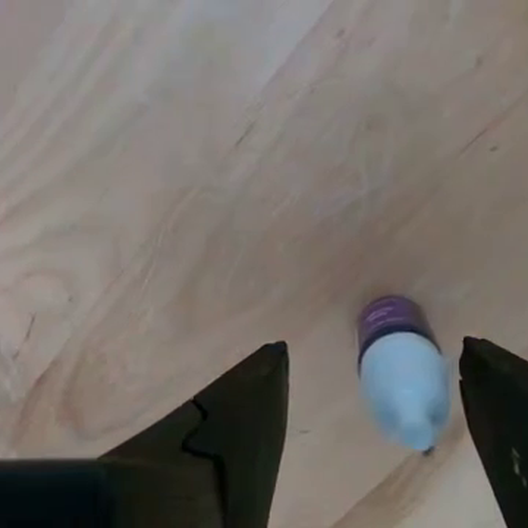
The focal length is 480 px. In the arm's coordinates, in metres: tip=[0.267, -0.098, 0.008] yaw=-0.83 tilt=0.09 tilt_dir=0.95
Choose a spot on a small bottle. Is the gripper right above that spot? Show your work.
Small bottle: pixel (402, 364)
Where the gripper would land: (370, 351)
Error right in the picture ≈ 0.005 m
Error up in the picture ≈ 0.005 m, ignoring height (the point only appears below the landing spot because of the viewpoint)
Picture right, in the arm's axes = (cos(yaw), sin(yaw)) = (cos(-0.83), sin(-0.83)) = (0.675, -0.738)
Picture up, in the arm's axes = (-sin(yaw), cos(yaw)) = (0.738, 0.675)
Move = error right × picture right + error up × picture up = 0.005 × (0.675, -0.738) + 0.005 × (0.738, 0.675) = (0.007, 0.000) m
Target = tip + move = (0.267, -0.098) + (0.007, 0.000) = (0.274, -0.098) m
Distance to move = √(0.007² + 0.000²) = 0.007 m
Lined up (within 0.02 m)? 0.007 < 0.02, so yes
